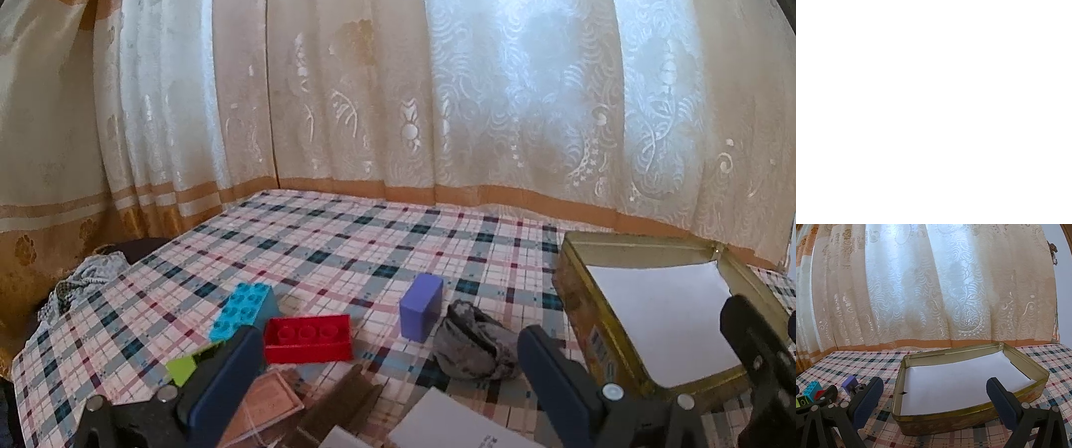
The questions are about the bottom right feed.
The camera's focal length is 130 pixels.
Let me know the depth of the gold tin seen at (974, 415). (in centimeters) 13.6 centimetres
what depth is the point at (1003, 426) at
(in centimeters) 13.5 centimetres
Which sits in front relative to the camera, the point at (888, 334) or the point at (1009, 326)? the point at (1009, 326)
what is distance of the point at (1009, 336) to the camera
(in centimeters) 39.4 centimetres
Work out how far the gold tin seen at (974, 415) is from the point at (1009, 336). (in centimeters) 35.6 centimetres
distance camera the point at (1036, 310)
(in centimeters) 33.3 centimetres
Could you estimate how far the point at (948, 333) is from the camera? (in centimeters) 43.3 centimetres
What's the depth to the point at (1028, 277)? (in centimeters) 29.9 centimetres
